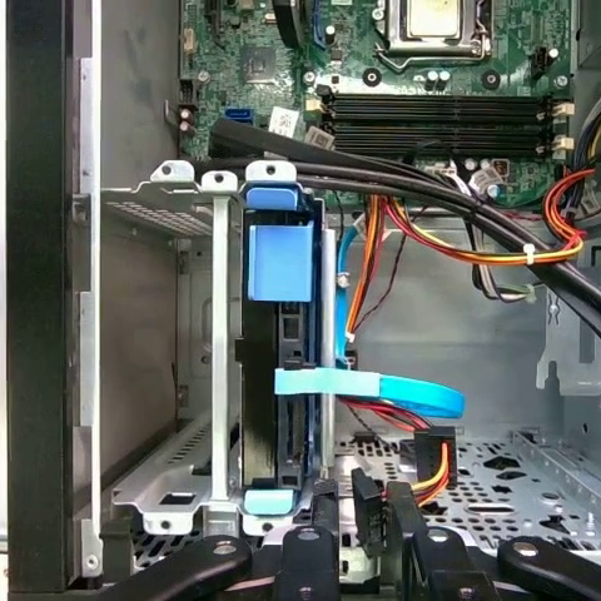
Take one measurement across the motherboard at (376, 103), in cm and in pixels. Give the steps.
Real span ~ 23.3 cm
Edges: (180, 103), (566, 103)
Span in the image = 566 - 180 = 386 px
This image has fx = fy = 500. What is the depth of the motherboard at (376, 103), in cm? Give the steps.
Depth = focal length * real span / span in the image = 500 * 23.3 / 386 = 30.2 cm
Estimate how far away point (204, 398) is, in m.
0.325
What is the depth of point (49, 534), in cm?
15.7
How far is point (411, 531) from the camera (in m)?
0.120
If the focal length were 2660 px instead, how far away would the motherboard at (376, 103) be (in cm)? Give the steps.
Depth = focal length * real span / span in the image = 2660 * 23.3 / 386 = 160.6 cm
